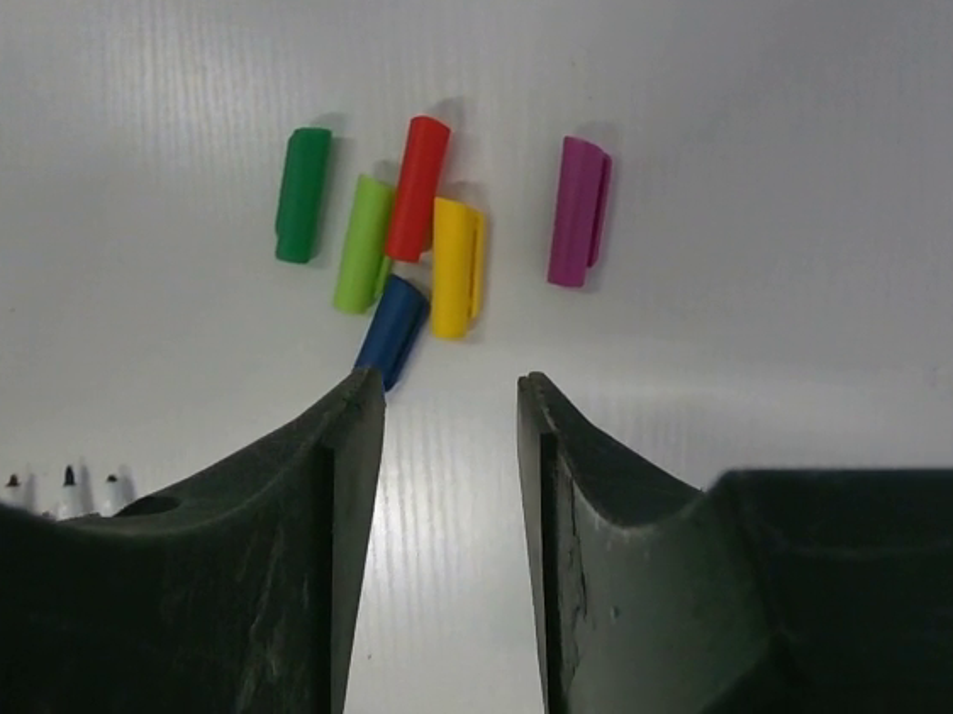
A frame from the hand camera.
In a left-right flipped copy of this picture, which side would the yellow cap at column 456, row 223 be on relative to the dark green cap at column 311, row 145, left or right?
left
Which would a vertical shutter slit moving right-to-left across the frame expose first, the dark green cap at column 311, row 145 or the yellow cap at column 456, row 223?
the yellow cap
